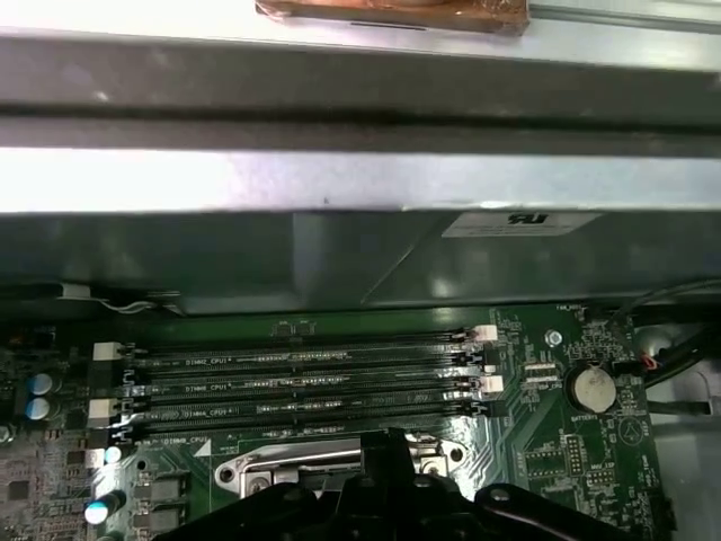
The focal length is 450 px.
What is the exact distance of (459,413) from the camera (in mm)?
192

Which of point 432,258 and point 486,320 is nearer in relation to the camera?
point 432,258

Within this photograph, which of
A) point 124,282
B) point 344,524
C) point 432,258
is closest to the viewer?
point 344,524

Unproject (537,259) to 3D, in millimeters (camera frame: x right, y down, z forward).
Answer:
(50, -4, 124)

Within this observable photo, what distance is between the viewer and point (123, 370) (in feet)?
0.546

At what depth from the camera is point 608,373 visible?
0.206 meters

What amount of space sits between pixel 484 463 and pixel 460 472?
0.012m

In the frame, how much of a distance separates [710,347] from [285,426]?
0.698 ft

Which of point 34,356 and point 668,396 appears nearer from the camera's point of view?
point 34,356

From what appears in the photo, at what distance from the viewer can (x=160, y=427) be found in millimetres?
174

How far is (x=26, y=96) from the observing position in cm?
4.3

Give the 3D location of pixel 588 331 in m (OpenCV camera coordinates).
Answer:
(0.109, 0.027, 0.210)

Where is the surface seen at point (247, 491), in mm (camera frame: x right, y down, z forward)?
(-43, 83, 171)

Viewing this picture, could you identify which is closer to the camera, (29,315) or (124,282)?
(124,282)

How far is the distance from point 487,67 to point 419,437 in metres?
0.163

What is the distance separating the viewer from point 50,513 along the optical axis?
0.163 metres

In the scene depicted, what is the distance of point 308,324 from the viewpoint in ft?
0.626

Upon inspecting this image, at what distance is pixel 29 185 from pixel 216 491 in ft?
0.531

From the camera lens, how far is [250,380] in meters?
0.182

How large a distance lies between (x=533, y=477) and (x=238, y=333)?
141mm

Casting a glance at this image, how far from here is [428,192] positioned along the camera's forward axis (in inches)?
1.92

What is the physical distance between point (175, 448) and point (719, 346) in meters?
0.261

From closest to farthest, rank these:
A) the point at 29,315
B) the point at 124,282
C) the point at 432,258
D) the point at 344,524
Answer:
the point at 344,524 → the point at 432,258 → the point at 124,282 → the point at 29,315
